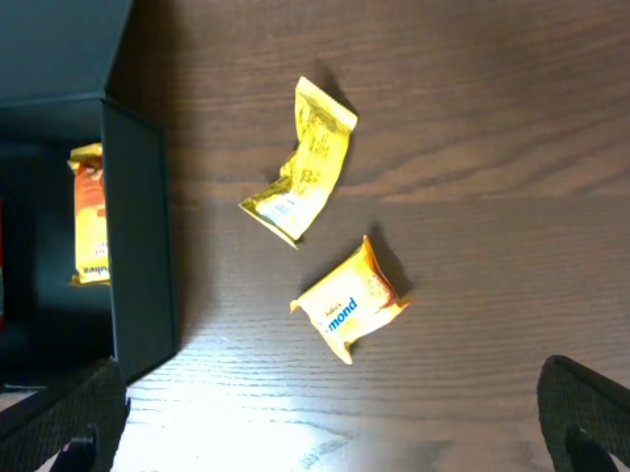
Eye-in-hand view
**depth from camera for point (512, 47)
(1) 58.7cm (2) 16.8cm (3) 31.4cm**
(3) 31.4cm

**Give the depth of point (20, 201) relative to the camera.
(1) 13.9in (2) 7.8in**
(1) 13.9in

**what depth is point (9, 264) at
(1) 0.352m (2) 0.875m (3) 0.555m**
(1) 0.352m

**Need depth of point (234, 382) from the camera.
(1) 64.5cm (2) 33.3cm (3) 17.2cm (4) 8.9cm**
(2) 33.3cm

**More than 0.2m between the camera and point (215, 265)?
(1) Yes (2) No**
(1) Yes

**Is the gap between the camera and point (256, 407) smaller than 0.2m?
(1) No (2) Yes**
(1) No

